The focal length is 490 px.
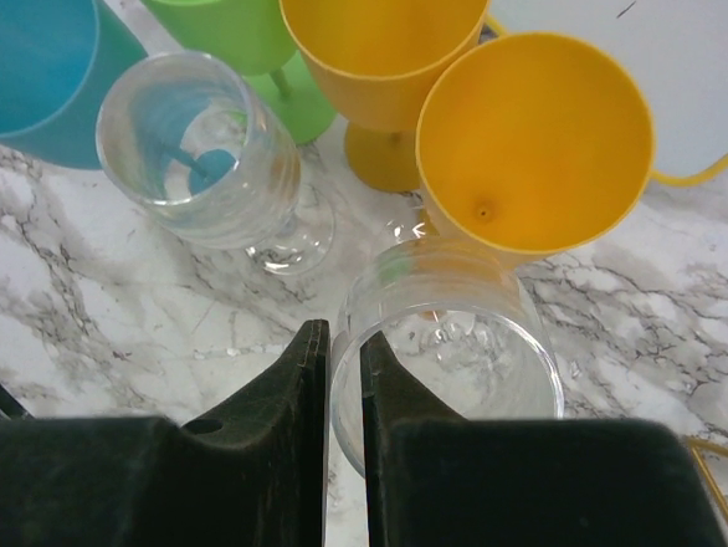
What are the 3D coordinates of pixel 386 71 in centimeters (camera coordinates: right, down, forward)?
(1.3, -11.6, 27.8)

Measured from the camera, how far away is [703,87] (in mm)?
264

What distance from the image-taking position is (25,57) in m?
0.241

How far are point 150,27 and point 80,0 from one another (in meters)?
0.176

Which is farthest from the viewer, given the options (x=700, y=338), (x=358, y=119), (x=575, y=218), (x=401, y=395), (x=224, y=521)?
(x=700, y=338)

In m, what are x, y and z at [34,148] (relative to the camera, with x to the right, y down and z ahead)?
(-0.139, -0.053, 0.203)

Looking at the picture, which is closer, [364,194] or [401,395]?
[401,395]

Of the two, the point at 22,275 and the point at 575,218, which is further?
the point at 22,275

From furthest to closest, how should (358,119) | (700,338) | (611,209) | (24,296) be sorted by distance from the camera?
(24,296) > (700,338) > (358,119) > (611,209)

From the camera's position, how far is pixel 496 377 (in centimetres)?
16.0

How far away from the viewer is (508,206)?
0.863ft

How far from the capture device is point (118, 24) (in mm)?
210

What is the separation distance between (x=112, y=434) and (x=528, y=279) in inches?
12.76

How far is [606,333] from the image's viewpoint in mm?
322

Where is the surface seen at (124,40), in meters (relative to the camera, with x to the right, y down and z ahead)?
(-0.106, -0.103, 0.212)

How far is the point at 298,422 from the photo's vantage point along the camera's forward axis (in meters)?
0.083

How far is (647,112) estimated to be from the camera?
17.0 cm

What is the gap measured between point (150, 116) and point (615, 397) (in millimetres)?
314

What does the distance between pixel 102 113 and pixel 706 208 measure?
1.181ft

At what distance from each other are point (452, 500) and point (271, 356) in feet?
1.049

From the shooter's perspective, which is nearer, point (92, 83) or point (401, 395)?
point (401, 395)

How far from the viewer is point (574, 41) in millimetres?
176

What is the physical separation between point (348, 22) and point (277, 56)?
4.0 cm
